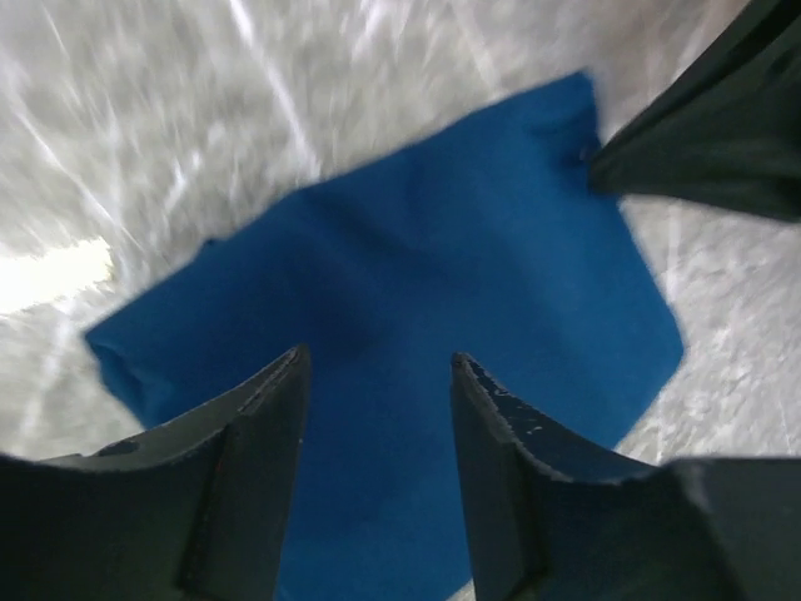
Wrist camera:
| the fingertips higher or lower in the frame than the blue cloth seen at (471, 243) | lower |
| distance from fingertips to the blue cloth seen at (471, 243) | 11 cm |
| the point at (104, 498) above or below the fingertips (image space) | below |
